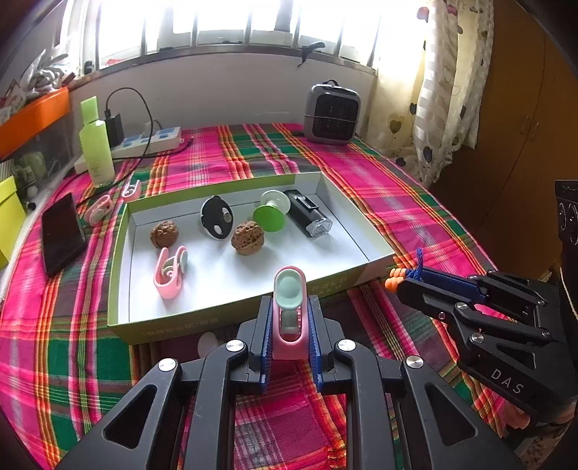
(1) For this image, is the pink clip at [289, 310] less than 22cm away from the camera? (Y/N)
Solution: Y
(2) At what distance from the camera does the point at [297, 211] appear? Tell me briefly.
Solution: Roughly 23.8cm from the viewpoint.
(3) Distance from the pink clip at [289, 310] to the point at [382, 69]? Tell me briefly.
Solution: Roughly 79.8cm in a straight line.
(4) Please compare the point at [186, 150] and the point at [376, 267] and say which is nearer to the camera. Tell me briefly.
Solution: The point at [376, 267] is closer to the camera.
